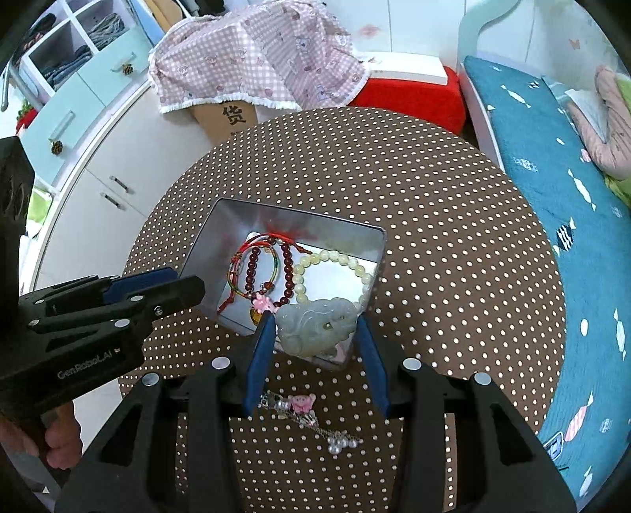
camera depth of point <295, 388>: 18cm
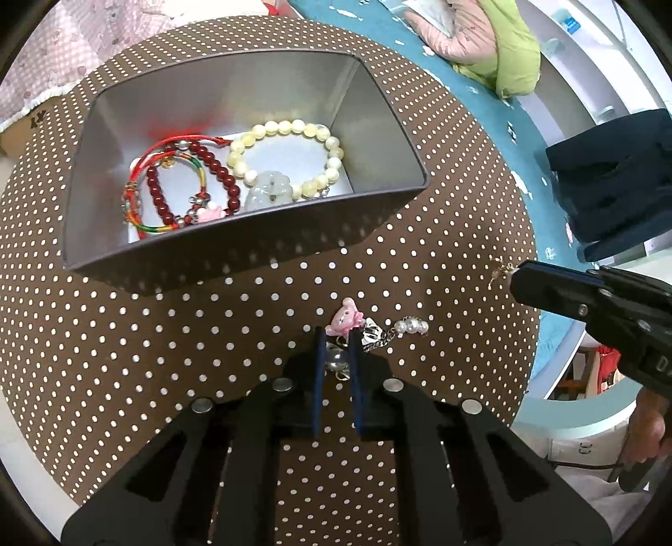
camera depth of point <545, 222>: 69cm
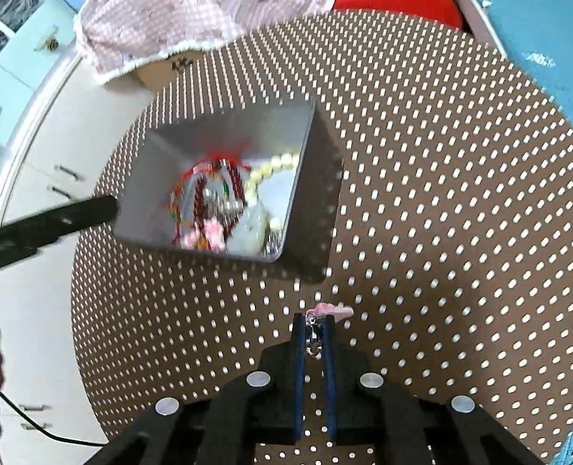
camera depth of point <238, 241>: 21cm
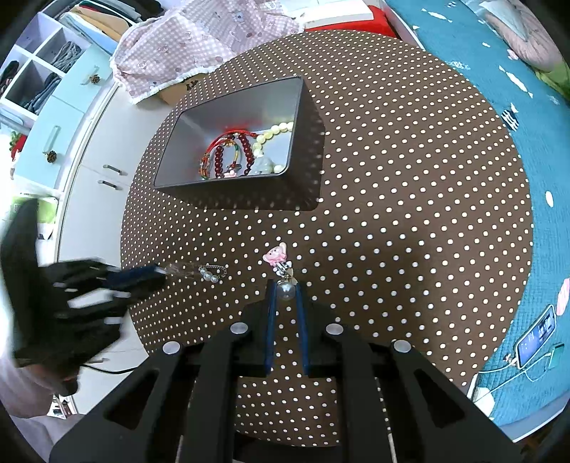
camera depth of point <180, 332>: 21cm
